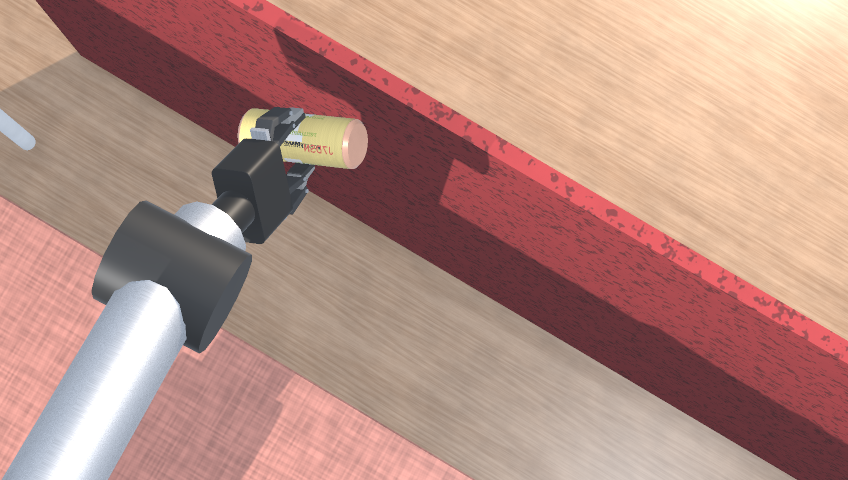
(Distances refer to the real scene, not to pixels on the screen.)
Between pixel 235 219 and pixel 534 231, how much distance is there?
0.448 meters

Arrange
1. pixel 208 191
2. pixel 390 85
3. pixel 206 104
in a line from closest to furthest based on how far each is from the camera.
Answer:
pixel 390 85
pixel 206 104
pixel 208 191

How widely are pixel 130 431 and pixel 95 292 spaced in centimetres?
14.9

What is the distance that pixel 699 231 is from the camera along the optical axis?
2.859m

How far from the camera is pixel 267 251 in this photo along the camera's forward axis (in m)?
2.848

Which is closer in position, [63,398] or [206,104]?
[63,398]

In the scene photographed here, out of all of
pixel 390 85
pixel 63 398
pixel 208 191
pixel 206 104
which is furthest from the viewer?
pixel 208 191

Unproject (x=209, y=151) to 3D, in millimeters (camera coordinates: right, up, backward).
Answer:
(-370, 153, -2870)

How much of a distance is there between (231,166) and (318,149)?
0.119m

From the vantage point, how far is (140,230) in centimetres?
154.2

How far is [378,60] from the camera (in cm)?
289.3

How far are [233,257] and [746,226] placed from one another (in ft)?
4.917

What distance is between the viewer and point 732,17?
9.542 feet

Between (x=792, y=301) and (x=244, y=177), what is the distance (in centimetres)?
145.3

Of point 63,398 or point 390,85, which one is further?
point 390,85

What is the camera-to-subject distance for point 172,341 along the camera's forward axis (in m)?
1.524

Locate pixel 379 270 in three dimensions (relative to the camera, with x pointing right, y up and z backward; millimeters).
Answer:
(-76, -52, -2846)

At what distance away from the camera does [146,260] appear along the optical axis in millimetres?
1533

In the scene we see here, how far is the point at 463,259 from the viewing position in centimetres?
256.1

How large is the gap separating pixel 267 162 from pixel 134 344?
0.875 feet

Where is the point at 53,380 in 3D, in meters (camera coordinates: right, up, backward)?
(-0.431, -0.164, -1.938)

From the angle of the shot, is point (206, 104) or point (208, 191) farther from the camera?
point (208, 191)

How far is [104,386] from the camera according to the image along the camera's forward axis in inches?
57.82
